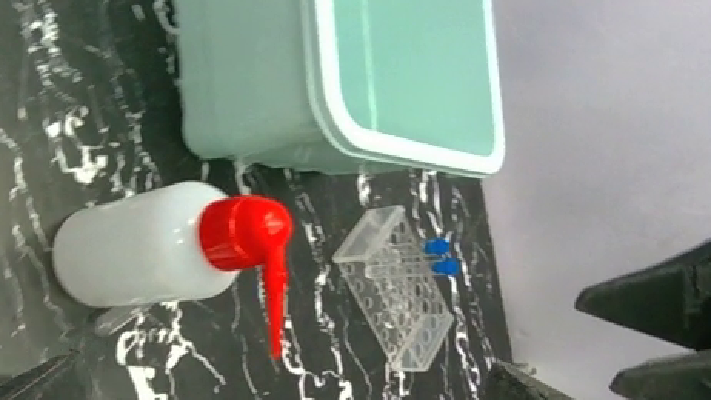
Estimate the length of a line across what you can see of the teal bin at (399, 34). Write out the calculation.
Actual size: about 23.1 cm
Edge pixels: (177, 42), (494, 42)
Size in pixels = 494 - 177 = 317 px
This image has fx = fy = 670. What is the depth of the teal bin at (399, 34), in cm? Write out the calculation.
Depth = focal length * actual size / size in pixels = 670 * 23.1 / 317 = 48.8 cm
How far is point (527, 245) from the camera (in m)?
0.806
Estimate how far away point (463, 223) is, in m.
0.754
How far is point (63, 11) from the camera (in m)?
0.391
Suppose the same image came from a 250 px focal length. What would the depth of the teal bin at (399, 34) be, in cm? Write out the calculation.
Depth = focal length * actual size / size in pixels = 250 * 23.1 / 317 = 18.2 cm
